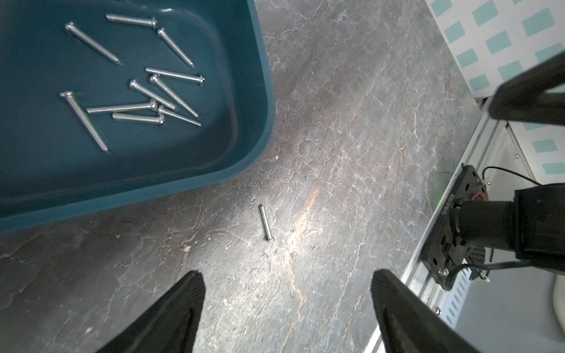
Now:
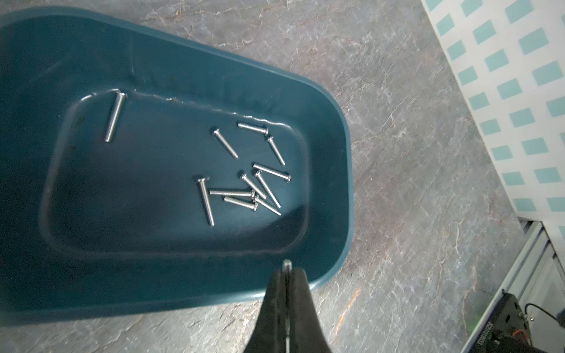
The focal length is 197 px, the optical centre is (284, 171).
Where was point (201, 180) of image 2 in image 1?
[67, 94]
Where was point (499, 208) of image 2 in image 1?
[454, 88]
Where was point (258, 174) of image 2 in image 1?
[154, 78]
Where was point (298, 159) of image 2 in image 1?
[211, 56]
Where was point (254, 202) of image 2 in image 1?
[158, 114]
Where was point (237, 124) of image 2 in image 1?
[106, 17]
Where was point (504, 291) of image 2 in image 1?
[463, 165]
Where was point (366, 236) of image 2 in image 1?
[316, 135]
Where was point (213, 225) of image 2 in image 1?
[106, 150]
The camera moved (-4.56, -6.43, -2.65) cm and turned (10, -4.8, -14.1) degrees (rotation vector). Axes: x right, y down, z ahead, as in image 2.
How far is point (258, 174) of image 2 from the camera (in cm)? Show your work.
Match in image 1: (154, 78)
Lens distortion: small, but non-square pixels can throw off triangulation
Depth ≈ 20.3 cm
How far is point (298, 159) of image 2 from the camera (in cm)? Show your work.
Match in image 1: (211, 56)
Lens distortion: small, but non-square pixels can throw off triangulation
Depth ≈ 22.7 cm
